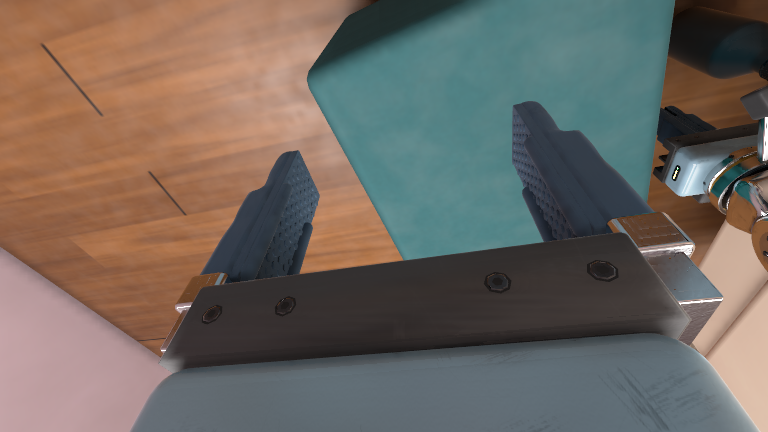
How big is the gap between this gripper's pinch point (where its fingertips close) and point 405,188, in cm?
21.2

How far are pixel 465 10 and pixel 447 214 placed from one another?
0.680 ft

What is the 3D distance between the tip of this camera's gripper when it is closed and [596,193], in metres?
0.084

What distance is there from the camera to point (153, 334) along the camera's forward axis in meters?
1.188

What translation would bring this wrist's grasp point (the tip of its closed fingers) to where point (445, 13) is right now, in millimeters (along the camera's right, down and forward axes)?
(39, -132, 106)

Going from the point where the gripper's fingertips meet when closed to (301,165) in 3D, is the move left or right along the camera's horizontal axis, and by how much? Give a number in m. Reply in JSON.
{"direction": "left", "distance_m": 0.048}

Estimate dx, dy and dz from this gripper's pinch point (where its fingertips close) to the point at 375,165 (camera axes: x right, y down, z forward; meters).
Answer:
(-0.019, -0.026, 0.194)

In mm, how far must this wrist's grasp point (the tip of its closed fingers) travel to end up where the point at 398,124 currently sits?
173

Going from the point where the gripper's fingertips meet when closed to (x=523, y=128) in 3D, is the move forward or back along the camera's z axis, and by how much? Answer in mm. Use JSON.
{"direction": "back", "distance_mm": 31}

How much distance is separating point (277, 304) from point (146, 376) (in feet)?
5.223

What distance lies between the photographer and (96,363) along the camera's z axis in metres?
1.084

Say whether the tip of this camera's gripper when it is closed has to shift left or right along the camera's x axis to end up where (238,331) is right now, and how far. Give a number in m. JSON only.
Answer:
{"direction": "left", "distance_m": 0.040}

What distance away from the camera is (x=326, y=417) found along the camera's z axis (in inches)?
1.92

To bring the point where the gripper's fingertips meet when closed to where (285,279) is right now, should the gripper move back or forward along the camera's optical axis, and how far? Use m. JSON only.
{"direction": "back", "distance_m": 0.077}

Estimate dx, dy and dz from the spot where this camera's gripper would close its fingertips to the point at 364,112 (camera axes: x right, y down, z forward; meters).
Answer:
(-0.028, -0.070, 0.156)

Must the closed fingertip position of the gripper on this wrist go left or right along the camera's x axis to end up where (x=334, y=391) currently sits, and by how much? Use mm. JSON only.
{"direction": "left", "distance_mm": 18}

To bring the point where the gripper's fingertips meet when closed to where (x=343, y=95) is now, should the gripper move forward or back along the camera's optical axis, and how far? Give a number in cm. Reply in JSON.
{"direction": "forward", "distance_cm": 14.6}

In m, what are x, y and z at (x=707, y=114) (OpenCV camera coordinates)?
(0.574, -0.180, 0.572)

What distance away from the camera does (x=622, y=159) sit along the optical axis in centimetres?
32.7

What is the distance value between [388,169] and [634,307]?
0.305 meters
